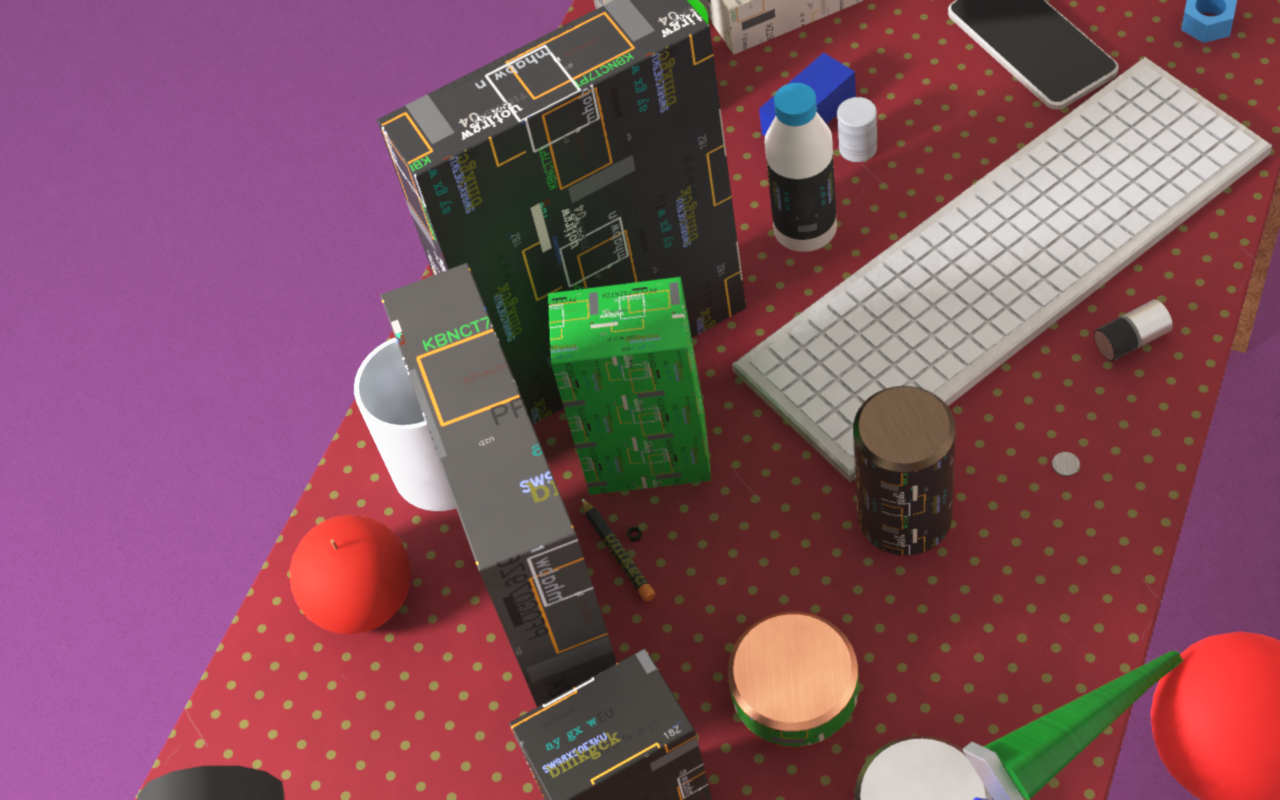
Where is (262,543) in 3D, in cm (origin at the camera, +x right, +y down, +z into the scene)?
(-49.2, 18.7, 238.9)

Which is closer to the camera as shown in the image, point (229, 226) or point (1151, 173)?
point (1151, 173)

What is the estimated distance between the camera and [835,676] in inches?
46.89

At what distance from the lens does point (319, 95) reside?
110.77 inches

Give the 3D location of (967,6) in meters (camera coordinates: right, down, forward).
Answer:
(0.274, -0.329, 1.532)

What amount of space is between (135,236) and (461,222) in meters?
1.671

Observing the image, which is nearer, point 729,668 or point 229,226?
point 729,668

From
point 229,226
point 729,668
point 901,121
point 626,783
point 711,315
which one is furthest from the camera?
point 229,226

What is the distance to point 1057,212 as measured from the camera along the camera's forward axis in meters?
1.397

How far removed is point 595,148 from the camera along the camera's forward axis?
117.7 cm

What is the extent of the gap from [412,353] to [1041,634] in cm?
47.2

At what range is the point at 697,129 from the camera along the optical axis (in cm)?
121.6

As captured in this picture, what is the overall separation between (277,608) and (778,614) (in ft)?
1.189

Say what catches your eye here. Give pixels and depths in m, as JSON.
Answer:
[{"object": "cylinder", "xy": [857, 129], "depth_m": 1.432}, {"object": "battery", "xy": [1133, 330], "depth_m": 1.319}]

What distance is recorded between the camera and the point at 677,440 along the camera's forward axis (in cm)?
127.4

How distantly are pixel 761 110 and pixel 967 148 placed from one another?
0.167 m

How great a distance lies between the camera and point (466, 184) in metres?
1.139

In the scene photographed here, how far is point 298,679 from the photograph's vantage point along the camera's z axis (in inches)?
50.29
